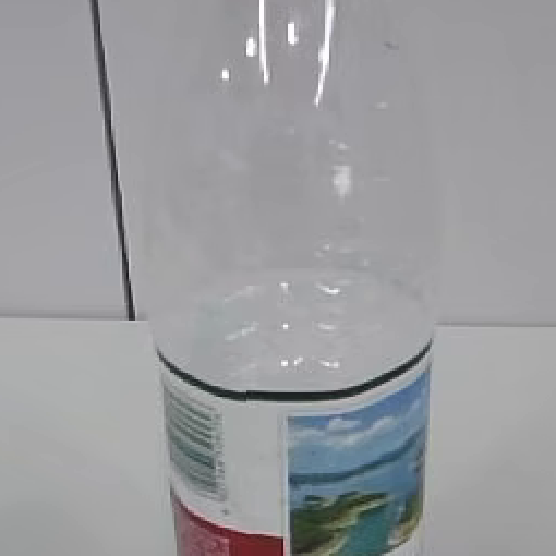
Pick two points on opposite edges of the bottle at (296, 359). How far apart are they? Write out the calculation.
True size ~ 5.8 cm
Edges: (158, 353), (428, 366)
Apparent size = sqrt((428 - 158)**2 + (366 - 353)**2) = 270 px
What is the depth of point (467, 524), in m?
0.379
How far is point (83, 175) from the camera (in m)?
0.484
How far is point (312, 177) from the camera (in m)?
0.204
